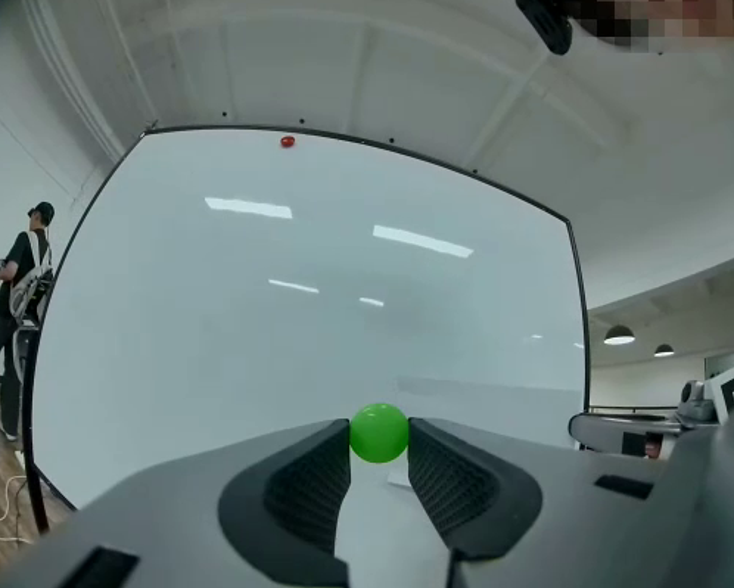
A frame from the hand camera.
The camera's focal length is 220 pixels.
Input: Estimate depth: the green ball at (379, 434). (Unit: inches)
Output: about 3.9 inches
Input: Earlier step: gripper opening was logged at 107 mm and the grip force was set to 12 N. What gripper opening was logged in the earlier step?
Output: The gripper opening was logged at 107 mm.
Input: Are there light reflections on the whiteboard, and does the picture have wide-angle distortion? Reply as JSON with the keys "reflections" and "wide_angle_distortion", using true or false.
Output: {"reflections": true, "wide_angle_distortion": true}
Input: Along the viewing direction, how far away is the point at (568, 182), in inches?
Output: about 80.7 inches
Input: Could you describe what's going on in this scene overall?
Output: A gripper is holding a small round object between its two dark jaws in front of a big whiteboard. A person dressed in dark clothes stands off to the left, and the room has a pale ceiling with hanging lamps over on the right.
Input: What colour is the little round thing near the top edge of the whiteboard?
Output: It is red.
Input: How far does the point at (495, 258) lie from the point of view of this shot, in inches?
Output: about 14.4 inches
